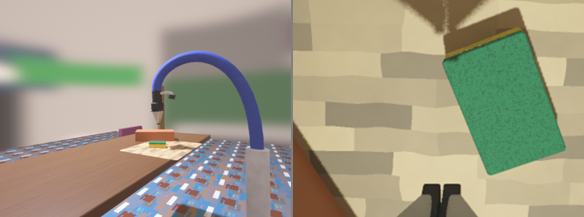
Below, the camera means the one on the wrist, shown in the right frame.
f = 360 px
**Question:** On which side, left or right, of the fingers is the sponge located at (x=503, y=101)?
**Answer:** Right.

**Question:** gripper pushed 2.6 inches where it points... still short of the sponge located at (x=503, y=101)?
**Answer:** Yes.

